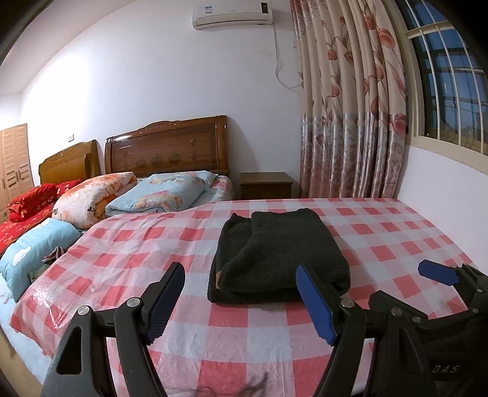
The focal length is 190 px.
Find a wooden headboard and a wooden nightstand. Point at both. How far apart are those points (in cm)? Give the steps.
Wooden headboard: at (188, 145), depth ≈ 170.8 cm
Wooden nightstand: at (256, 185), depth ≈ 158.7 cm
Difference in the image plane ≈ 77.2 cm
Depth difference = 170.8 - 158.7 = 12.1 cm
Distance = sqrt(difference in the image plane^2 + depth difference^2) = sqrt(77.2^2 + 12.1^2) = 78.1 cm
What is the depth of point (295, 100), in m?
1.534
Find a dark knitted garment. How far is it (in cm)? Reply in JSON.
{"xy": [261, 250], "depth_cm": 27.4}
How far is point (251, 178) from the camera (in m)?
1.691
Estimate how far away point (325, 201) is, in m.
0.597
